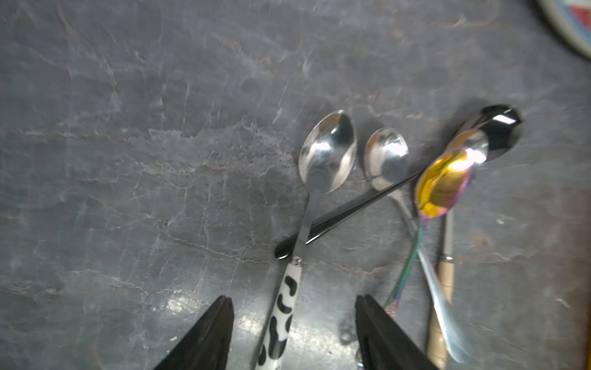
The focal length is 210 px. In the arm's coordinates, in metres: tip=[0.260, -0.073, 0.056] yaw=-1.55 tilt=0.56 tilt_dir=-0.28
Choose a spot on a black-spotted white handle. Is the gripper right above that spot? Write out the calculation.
Black-spotted white handle: pixel (286, 305)
Spot straight below the gripper: (280, 268)
Offset right in the picture ~ 0.003 m
Offset up in the picture ~ -0.018 m
Picture right, in the arm's axes = (cos(yaw), sin(yaw)) = (cos(-1.55), sin(-1.55)) = (0.021, -1.000)
Picture up, in the arm's axes = (-sin(yaw), cos(yaw)) = (1.000, 0.021)
Move = offset right * picture right + offset up * picture up = 0.003 * (0.021, -1.000) + (-0.018) * (1.000, 0.021) = (-0.018, -0.003) m
Target = tip + move = (0.260, -0.073) + (-0.018, -0.003) = (0.242, -0.076) m
Distance to move = sqrt((-0.018)**2 + (-0.003)**2) = 0.018 m
Lined up (within 0.02 m)? 0.018 < 0.02, so yes
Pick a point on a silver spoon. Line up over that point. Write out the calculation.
Silver spoon: pixel (327, 154)
Spot straight below the gripper: (280, 268)
Offset right in the picture ~ 0.032 m
Offset up in the picture ~ 0.074 m
Picture right, in the arm's axes = (cos(yaw), sin(yaw)) = (cos(-1.55), sin(-1.55)) = (0.021, -1.000)
Picture up, in the arm's axes = (-sin(yaw), cos(yaw)) = (1.000, 0.021)
Move = offset right * picture right + offset up * picture up = 0.032 * (0.021, -1.000) + 0.074 * (1.000, 0.021) = (0.075, -0.030) m
Target = tip + move = (0.260, -0.073) + (0.075, -0.030) = (0.335, -0.103) m
Distance to move = sqrt(0.075**2 + (-0.030)**2) = 0.081 m
Lined up to begin with (within 0.02 m)? 0.081 >= 0.02, so no
